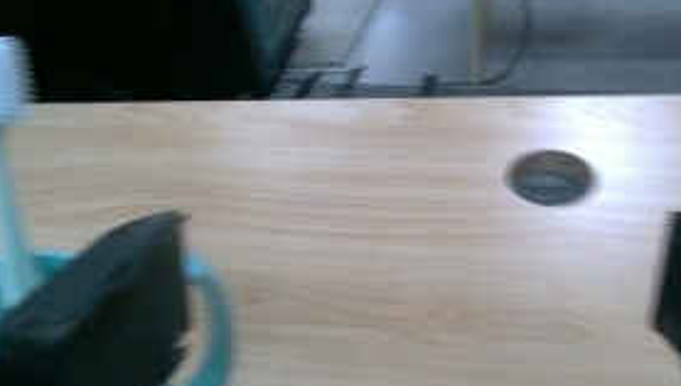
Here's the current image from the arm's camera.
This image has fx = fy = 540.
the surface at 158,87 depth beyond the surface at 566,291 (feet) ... 3.9
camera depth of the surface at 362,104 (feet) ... 1.3
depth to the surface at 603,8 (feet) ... 5.7
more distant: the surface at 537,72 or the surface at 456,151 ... surface at 537,72
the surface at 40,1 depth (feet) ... 4.2
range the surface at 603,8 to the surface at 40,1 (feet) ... 5.4
